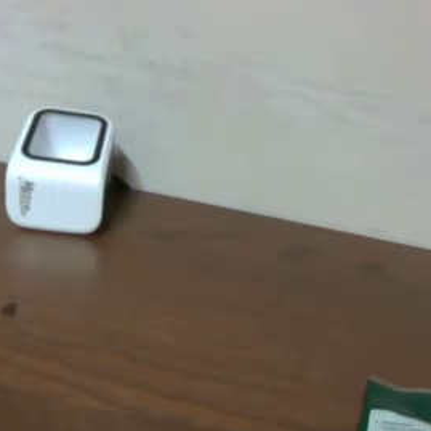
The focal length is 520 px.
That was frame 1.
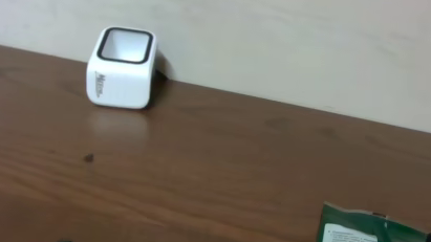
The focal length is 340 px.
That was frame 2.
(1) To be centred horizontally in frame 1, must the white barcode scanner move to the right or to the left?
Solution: Right.
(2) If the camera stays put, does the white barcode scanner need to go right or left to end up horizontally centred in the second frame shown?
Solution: Right.
